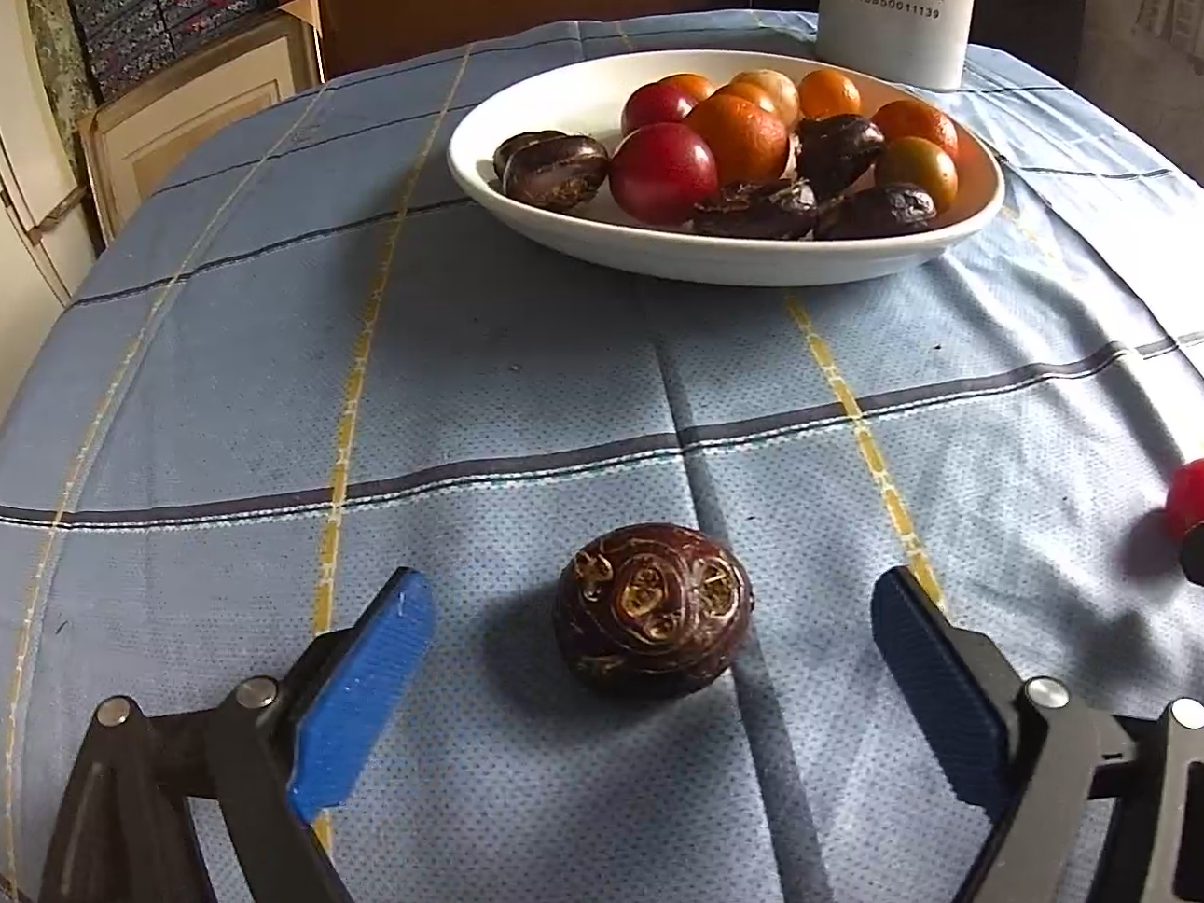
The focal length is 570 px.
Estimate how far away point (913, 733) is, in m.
0.106
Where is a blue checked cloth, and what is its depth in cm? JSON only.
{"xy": [754, 847], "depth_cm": 9.3}
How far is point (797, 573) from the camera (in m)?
0.135
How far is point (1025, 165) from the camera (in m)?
0.298
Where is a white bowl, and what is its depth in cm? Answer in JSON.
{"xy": [578, 97], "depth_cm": 29.7}
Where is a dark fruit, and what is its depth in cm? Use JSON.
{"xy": [651, 611], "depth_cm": 10.9}
